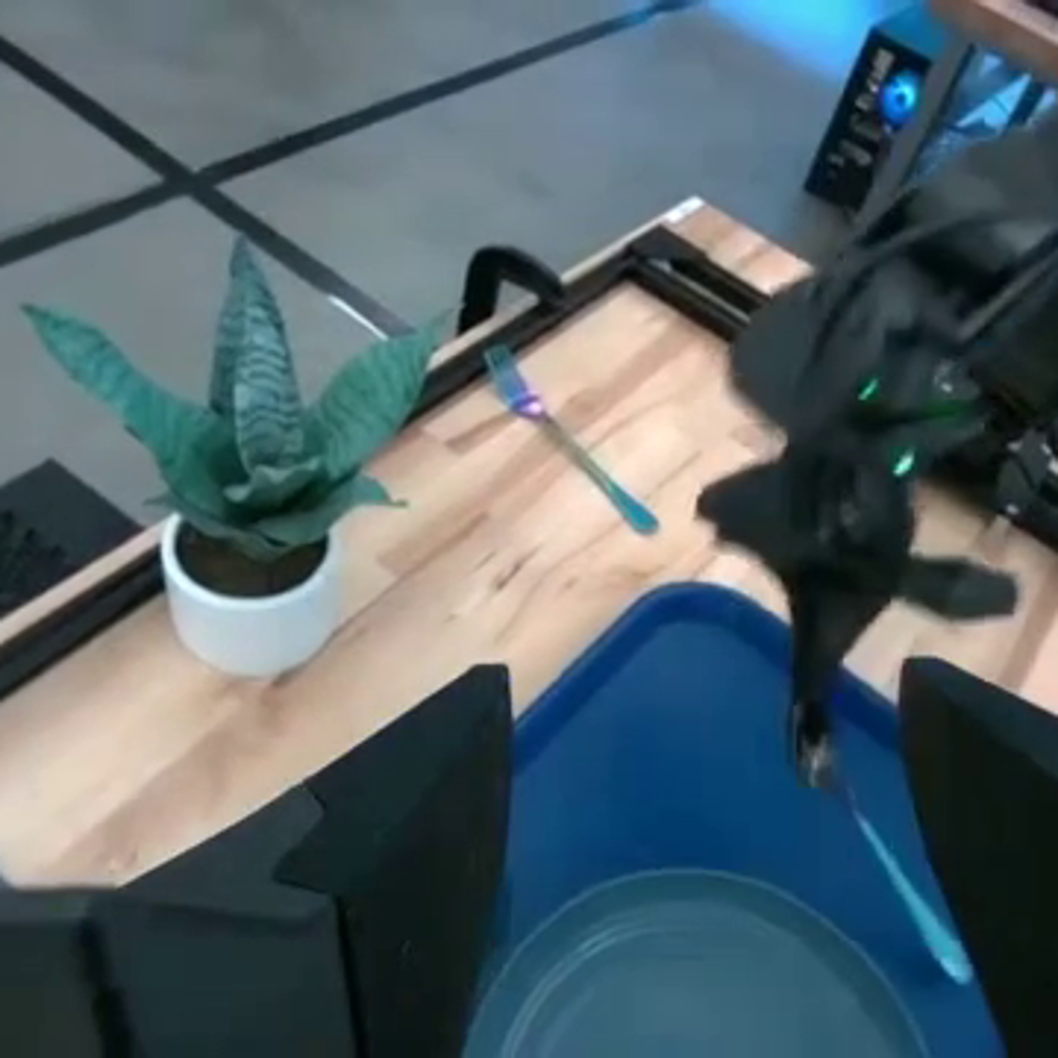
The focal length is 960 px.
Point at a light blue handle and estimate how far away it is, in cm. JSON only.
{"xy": [639, 515], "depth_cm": 73.9}
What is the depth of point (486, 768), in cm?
8.8
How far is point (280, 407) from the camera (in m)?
0.499
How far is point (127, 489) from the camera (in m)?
1.659
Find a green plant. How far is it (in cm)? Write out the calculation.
Pixel: (260, 454)
Endpoints: (166, 504), (265, 281)
Size in the image = √((265 - 166)² + (504 - 281)²) = 244 px
Physical size ≈ 12.6 cm
Distance = focal length × physical size / size in the image = 960 × 12.6 / 244 = 49.6 cm
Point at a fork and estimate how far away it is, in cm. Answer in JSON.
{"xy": [512, 386], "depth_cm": 78.9}
